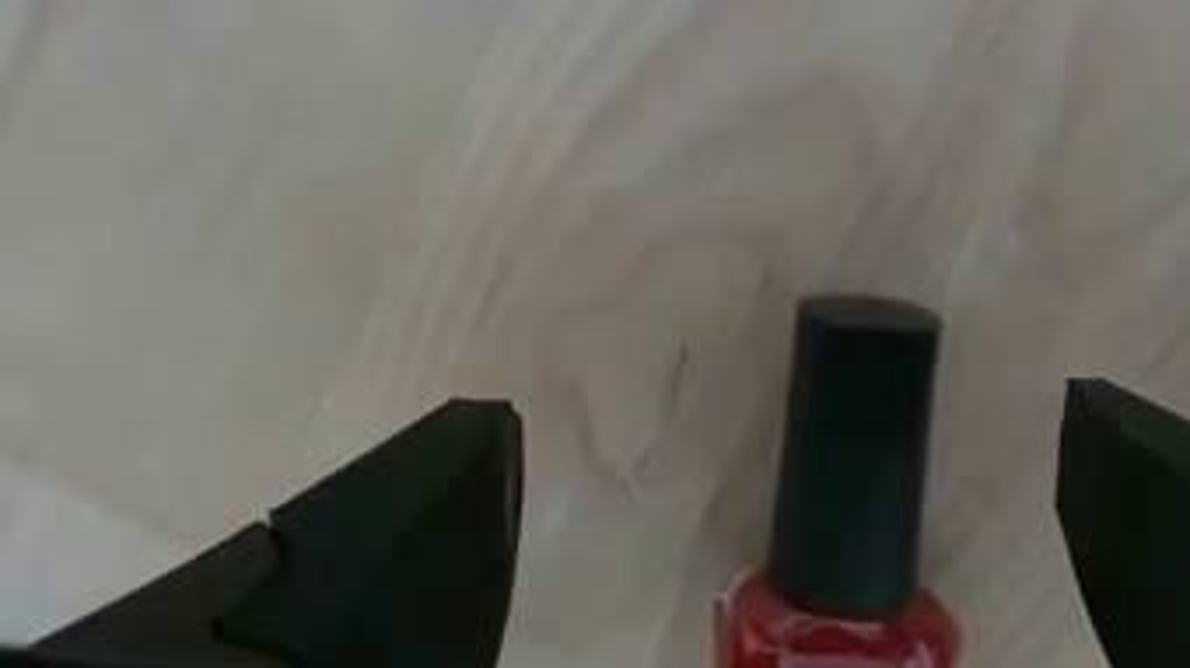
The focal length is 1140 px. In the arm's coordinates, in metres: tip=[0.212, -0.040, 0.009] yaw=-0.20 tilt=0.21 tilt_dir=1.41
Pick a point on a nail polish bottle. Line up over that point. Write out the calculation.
Nail polish bottle: pixel (838, 641)
Going straight down, the gripper lands at: (778, 387)
Offset right in the image ≈ 0.007 m
Offset up in the image ≈ -0.027 m
Image right, in the arm's axes = (cos(yaw), sin(yaw)) = (cos(-0.20), sin(-0.20)) = (0.980, -0.199)
Image up, in the arm's axes = (-sin(yaw), cos(yaw)) = (0.199, 0.980)
Move = offset right * image right + offset up * image up = 0.007 * (0.980, -0.199) + (-0.027) * (0.199, 0.980) = (0.001, -0.028) m
Target = tip + move = (0.212, -0.040) + (0.001, -0.028) = (0.213, -0.068) m
Length of the move = sqrt(0.001^2 + (-0.028)^2) = 0.028 m
Lined up to begin with (within 0.02 m)? 0.028 >= 0.02, so no
